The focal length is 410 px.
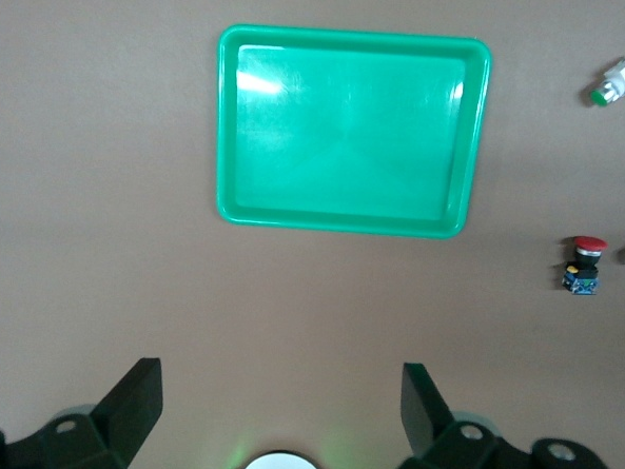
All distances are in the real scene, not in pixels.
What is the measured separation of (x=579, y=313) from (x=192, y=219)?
59.3 cm

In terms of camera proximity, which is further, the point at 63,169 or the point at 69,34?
the point at 63,169

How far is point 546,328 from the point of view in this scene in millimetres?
624

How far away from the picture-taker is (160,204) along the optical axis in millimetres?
580

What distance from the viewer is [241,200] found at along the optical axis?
0.577 meters

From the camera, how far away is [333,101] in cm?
53.6

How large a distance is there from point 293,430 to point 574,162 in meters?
0.592

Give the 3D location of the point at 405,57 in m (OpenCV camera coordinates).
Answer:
(0.118, -0.225, 0.518)

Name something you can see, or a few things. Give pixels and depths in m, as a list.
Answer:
- green tray [352, 218]: 0.574 m

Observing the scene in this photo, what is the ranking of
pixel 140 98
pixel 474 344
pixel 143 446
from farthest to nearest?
1. pixel 143 446
2. pixel 474 344
3. pixel 140 98

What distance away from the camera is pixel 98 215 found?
1.923 feet

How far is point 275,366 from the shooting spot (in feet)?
2.136

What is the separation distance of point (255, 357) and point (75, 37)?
516 millimetres

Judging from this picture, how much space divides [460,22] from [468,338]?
447 mm

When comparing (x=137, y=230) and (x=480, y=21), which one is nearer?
(x=480, y=21)

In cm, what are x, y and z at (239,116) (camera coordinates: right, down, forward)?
(-9.7, -15.8, 54.4)

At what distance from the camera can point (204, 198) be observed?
57.6 centimetres

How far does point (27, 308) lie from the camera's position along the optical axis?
63.0 cm
